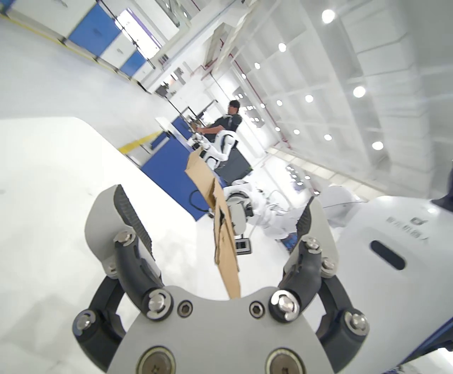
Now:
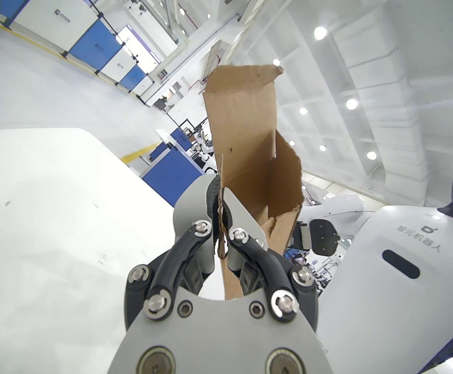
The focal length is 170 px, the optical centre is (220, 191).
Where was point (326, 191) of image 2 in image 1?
[329, 181]
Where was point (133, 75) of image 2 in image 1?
[133, 61]
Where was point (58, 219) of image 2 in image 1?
[50, 206]
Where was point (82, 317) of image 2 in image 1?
[71, 298]
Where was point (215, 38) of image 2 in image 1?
[218, 21]
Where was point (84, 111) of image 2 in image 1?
[83, 99]
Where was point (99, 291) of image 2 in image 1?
[89, 274]
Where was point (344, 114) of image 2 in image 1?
[351, 102]
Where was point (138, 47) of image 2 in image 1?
[139, 32]
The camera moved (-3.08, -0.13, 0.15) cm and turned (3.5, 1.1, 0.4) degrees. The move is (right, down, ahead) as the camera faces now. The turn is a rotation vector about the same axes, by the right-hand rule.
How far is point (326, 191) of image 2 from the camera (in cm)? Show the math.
In image 1: (329, 181)
Lens distortion: small
With the camera's turn undone = (329, 181) rotated by (-3.5, -1.1, -0.4) degrees = (324, 191)
Disparity in x = 324 - 326 = -2 px, too small to triangulate
Estimated depth ≈ 559.7 cm
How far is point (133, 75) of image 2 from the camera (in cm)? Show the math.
In image 1: (133, 61)
Lens distortion: too large to triangulate
Estimated depth ≈ 474.9 cm
